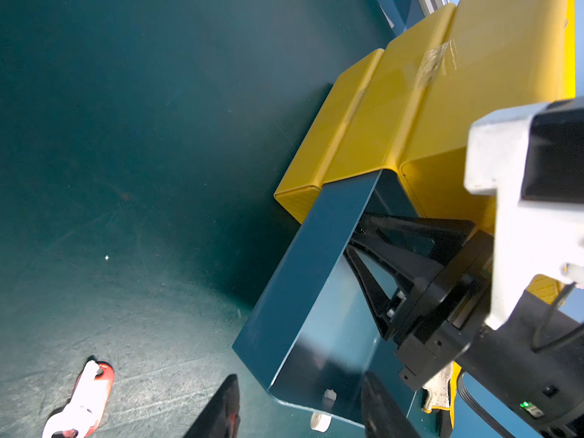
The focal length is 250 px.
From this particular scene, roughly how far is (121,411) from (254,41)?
0.339 m

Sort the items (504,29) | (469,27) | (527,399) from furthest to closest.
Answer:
1. (469,27)
2. (504,29)
3. (527,399)

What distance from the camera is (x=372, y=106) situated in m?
0.219

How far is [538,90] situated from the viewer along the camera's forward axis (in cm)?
12.7

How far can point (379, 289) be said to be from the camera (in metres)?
0.163

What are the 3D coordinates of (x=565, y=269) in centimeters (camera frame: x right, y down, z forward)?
(9.6, 1.7, 8.1)

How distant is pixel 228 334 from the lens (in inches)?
9.51

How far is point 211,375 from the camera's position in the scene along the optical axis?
0.755 feet

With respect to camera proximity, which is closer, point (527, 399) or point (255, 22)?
point (527, 399)

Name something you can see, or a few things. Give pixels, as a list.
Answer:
- small white knob (321, 421)

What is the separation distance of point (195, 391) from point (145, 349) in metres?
0.062

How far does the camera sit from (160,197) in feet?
0.690

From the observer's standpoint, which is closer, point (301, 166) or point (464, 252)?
point (464, 252)

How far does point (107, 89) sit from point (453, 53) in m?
0.261

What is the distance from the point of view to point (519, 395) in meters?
0.111

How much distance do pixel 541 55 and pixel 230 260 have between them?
0.857ft

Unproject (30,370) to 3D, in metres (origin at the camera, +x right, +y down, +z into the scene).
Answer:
(-0.169, 0.092, 0.160)

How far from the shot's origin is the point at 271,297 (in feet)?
0.567
